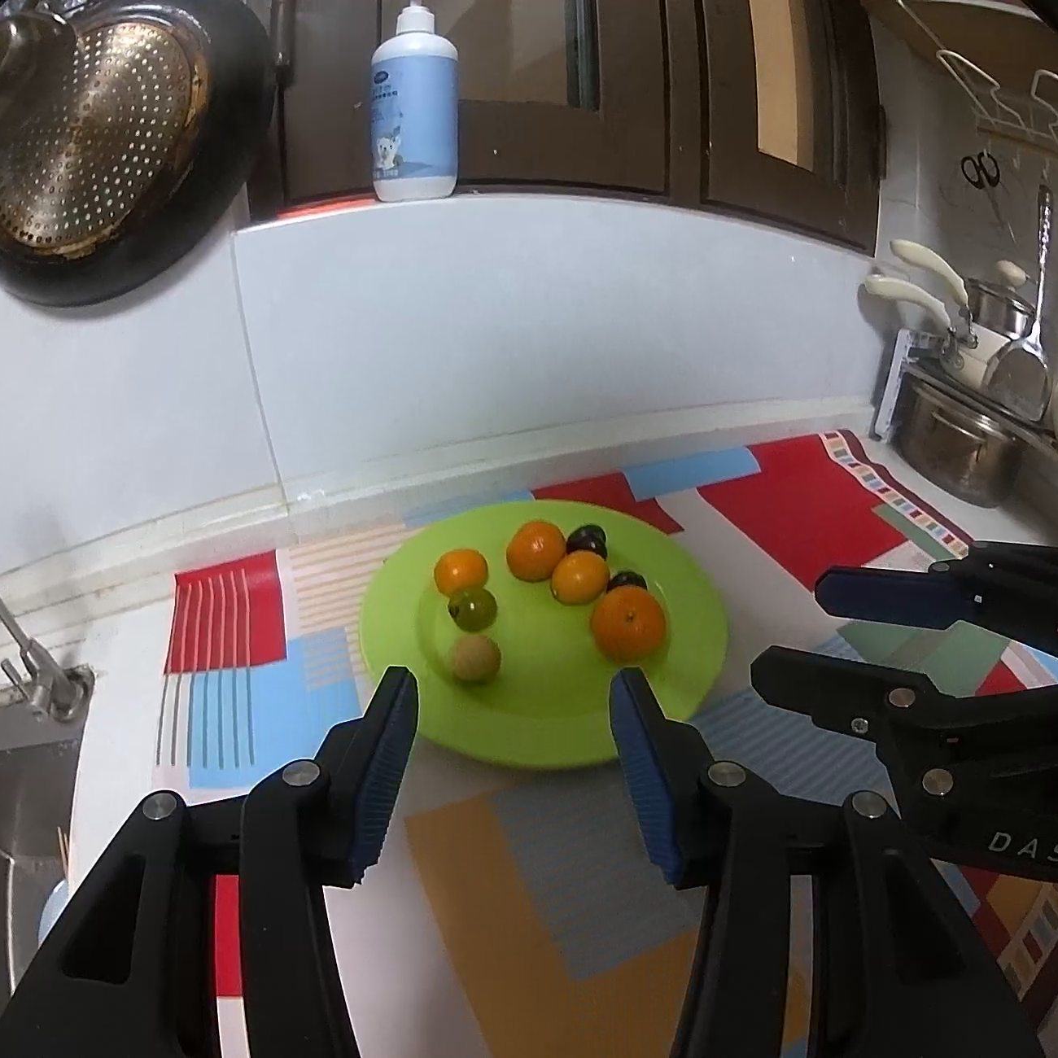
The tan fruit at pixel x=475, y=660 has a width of 0.027 metres.
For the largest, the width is 0.041 metres.
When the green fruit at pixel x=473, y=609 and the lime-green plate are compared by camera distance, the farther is the green fruit.
